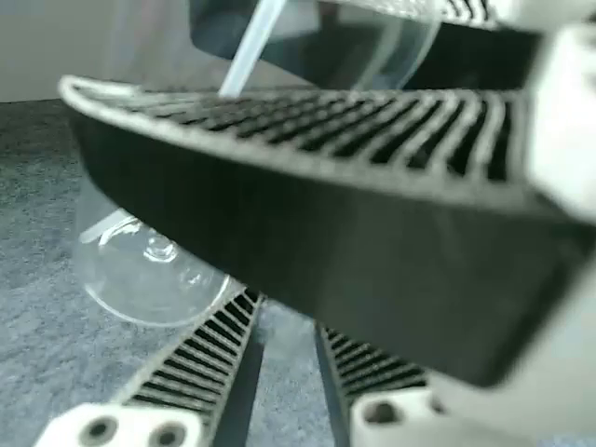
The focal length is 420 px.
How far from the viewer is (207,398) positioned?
0.284 feet

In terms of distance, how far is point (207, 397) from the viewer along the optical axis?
0.284ft

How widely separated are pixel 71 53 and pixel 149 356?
314 millimetres

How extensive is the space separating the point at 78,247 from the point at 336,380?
0.23 metres

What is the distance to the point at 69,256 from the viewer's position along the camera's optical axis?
0.864 ft

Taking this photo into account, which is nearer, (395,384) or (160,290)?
(395,384)

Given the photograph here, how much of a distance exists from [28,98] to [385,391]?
439 mm

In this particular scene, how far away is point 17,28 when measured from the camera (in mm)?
359

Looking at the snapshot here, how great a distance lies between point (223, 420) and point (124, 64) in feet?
1.39

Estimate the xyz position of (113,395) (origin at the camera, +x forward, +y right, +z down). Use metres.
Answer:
(0.203, -0.089, 0.083)

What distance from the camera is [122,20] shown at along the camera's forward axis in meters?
0.40

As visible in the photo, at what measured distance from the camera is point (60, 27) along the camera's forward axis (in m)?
0.38

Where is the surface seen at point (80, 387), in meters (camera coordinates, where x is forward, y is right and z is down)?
(0.203, -0.105, 0.079)

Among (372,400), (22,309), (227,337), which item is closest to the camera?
(372,400)

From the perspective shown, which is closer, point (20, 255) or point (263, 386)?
point (263, 386)

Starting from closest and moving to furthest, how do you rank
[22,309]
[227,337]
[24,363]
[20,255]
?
[227,337] → [24,363] → [22,309] → [20,255]

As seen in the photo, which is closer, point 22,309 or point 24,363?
point 24,363

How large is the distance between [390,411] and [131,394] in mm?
51

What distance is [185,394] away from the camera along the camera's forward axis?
0.285 ft

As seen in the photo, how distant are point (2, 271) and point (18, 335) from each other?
5.0 centimetres

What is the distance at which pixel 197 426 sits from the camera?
2.93 inches

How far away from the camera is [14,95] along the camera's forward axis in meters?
0.39

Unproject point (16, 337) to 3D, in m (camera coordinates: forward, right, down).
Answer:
(0.217, -0.145, 0.059)
